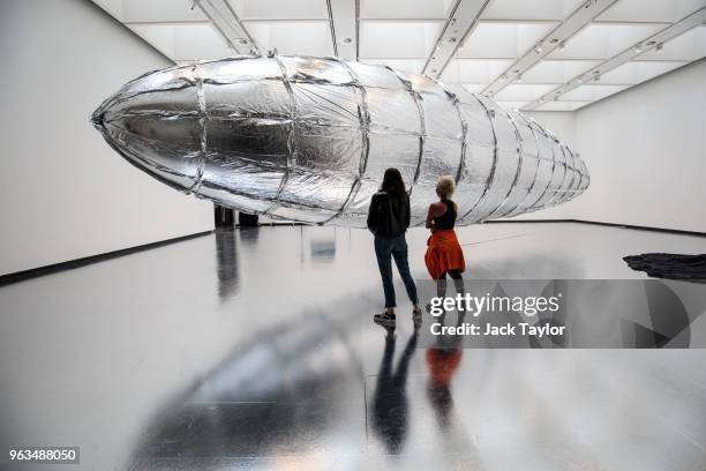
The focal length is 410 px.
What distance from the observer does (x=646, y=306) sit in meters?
4.41

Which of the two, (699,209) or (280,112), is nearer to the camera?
(280,112)

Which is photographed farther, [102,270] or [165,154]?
[102,270]

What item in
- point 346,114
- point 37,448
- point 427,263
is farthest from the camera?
point 427,263

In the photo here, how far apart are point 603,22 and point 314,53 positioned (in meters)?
6.33

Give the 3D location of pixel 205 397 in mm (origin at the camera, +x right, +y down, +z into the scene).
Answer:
(-909, 1001, 2512)

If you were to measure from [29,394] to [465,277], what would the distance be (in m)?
5.15

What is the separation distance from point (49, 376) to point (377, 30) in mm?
9504

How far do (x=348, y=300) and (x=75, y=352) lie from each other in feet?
8.86

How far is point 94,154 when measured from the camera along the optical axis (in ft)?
26.9

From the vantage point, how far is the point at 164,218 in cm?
1126

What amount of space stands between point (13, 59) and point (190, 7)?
10.2 feet

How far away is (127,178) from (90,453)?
8698mm

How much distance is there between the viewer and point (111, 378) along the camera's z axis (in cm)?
278

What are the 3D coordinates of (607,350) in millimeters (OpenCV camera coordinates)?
(2004, 904, 3203)

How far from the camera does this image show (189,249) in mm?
9891

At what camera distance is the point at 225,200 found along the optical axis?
11.4 feet

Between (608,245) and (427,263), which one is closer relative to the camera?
(427,263)

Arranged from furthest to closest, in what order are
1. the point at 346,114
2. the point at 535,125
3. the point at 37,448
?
1. the point at 535,125
2. the point at 346,114
3. the point at 37,448

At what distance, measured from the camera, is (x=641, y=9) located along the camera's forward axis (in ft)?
26.9

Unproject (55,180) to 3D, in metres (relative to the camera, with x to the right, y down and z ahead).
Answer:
(-5.23, -0.97, 7.16)

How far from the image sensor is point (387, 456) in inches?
76.1

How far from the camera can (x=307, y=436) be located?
2.09 metres
